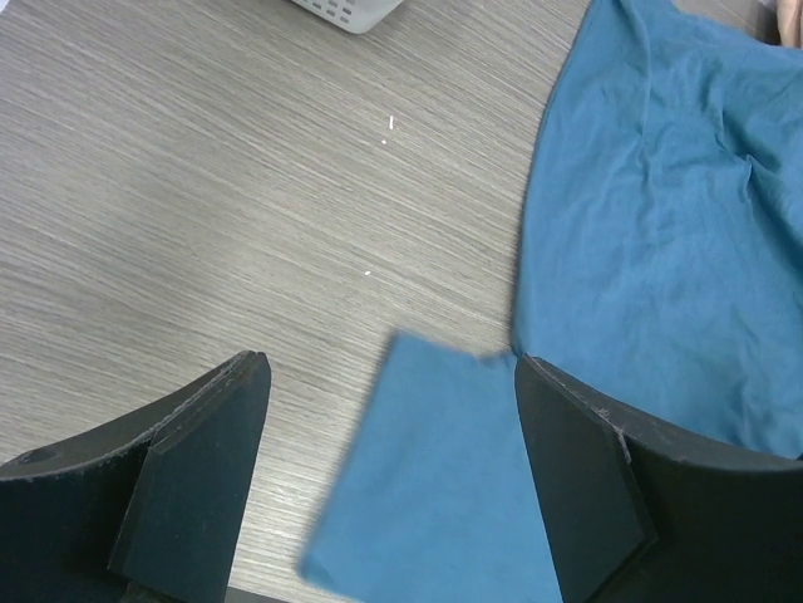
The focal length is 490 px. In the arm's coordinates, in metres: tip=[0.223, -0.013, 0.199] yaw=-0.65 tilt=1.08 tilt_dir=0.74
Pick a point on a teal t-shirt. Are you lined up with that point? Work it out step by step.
Teal t-shirt: at (653, 226)
Spot straight below the gripper: (301, 377)
Gap right in the picture ≈ 0.310 m
Gap up in the picture ≈ 0.136 m
Picture right, in the arm's axes = (cos(yaw), sin(yaw)) = (cos(-0.65), sin(-0.65)) = (0.796, -0.605)
Picture up, in the arm's axes = (-sin(yaw), cos(yaw)) = (0.605, 0.796)
Move = gap right × picture right + gap up × picture up = 0.310 × (0.796, -0.605) + 0.136 × (0.605, 0.796) = (0.329, -0.079) m
Target = tip + move = (0.223, -0.013) + (0.329, -0.079) = (0.552, -0.092) m
Distance to move = √(0.329² + (-0.079)²) = 0.338 m
Lined up (within 0.02 m)? 0.338 ≥ 0.02, so no
